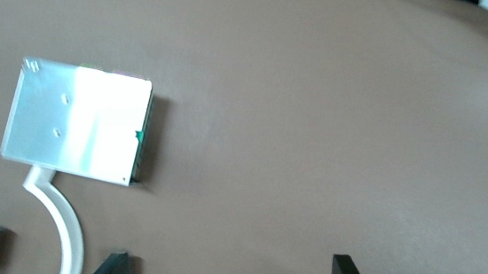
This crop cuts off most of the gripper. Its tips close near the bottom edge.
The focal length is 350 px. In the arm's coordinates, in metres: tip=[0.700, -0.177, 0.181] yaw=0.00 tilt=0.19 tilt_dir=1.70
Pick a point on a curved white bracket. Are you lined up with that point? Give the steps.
Curved white bracket: at (37, 183)
Where the gripper would land: (247, 223)
Error right in the image ~ -0.207 m
Error up in the image ~ 0.044 m
Image right, in the arm's axes = (cos(yaw), sin(yaw)) = (cos(0.00), sin(0.00)) = (1.000, 0.000)
Image up, in the arm's axes = (-sin(yaw), cos(yaw)) = (0.000, 1.000)
Move = error right * image right + error up * image up = -0.207 * (1.000, 0.000) + 0.044 * (0.000, 1.000) = (-0.207, 0.044) m
Target = tip + move = (0.700, -0.177) + (-0.207, 0.044) = (0.493, -0.133) m
Length of the move = sqrt((-0.207)**2 + 0.044**2) = 0.212 m
Lined up (within 0.02 m)? 0.212 >= 0.02, so no
